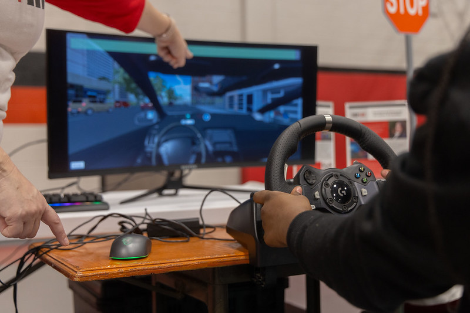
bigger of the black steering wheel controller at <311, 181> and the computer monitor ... The computer monitor
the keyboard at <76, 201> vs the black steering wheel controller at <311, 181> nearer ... The black steering wheel controller
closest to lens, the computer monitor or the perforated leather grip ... The perforated leather grip
